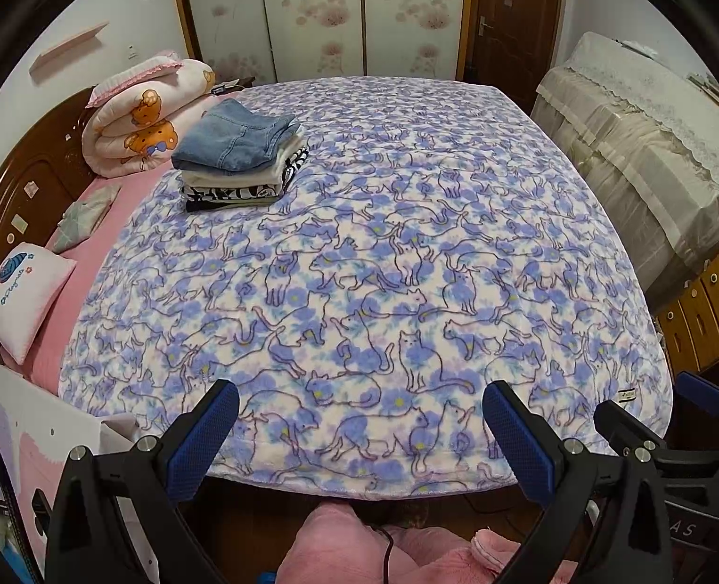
Tell me if point (425, 89) is nearer to the camera than 80 cm. Format: JSON Answer: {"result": false}
I'd like the distance from the camera to point (551, 290). Report lengths in cm. Format: JSON Answer: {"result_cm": 53.1}
Of the two, point (463, 523) and point (371, 482), which is closest to the camera? Format: JSON Answer: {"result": "point (371, 482)"}
Given point (271, 192) and point (437, 466), return the one closer to the camera. Format: JSON Answer: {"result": "point (437, 466)"}
Could you tell me how far apart point (425, 89) and point (371, 482) really are, in cm? Format: JSON Answer: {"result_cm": 165.2}
